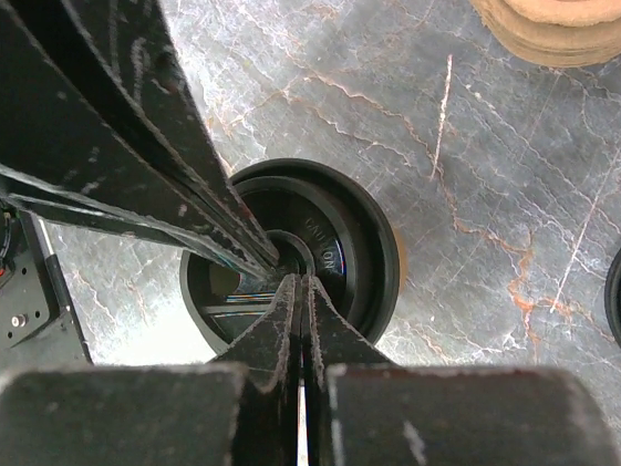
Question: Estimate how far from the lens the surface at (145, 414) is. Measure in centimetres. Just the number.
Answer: 3.2

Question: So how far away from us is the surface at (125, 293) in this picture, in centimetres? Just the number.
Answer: 32.8

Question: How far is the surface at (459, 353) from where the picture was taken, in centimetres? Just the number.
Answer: 22.8

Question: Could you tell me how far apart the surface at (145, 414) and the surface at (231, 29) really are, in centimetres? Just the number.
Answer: 31.0

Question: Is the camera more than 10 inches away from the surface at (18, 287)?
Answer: Yes

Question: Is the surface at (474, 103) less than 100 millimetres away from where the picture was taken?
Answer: No

